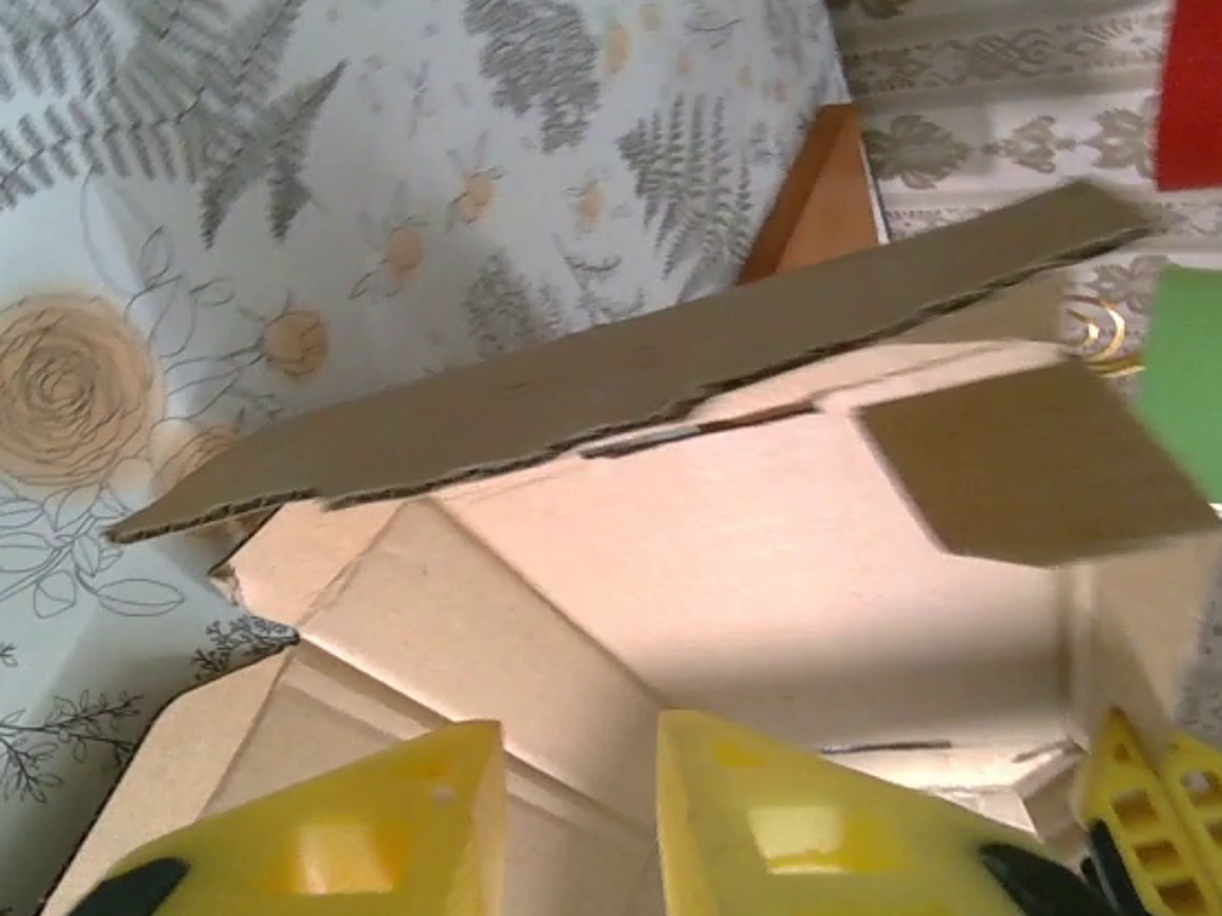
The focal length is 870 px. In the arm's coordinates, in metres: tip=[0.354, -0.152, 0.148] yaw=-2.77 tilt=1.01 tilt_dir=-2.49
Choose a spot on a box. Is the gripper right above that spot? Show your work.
Box: at (817, 506)
Spot straight below the gripper: (4, 546)
Gap right in the image ≈ 0.145 m
Gap up in the image ≈ -0.011 m, ignoring height (the point only appears above the landing spot because of the viewpoint)
Image right, in the arm's axes = (cos(yaw), sin(yaw)) = (cos(-2.77), sin(-2.77)) = (-0.932, -0.363)
Image up, in the arm's axes = (-sin(yaw), cos(yaw)) = (0.363, -0.932)
Move = gap right × image right + gap up × image up = 0.145 × (-0.932, -0.363) + (-0.011) × (0.363, -0.932) = (-0.139, -0.042) m
Target = tip + move = (0.354, -0.152) + (-0.139, -0.042) = (0.215, -0.194) m
Distance to move = √((-0.139)² + (-0.042)²) = 0.145 m
Lined up (within 0.02 m)? 0.145 ≥ 0.02, so no
